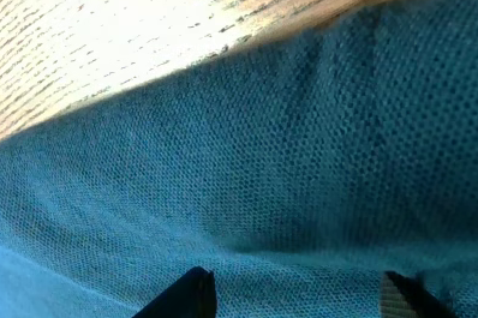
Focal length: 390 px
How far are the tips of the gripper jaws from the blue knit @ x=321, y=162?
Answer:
1.3 inches.
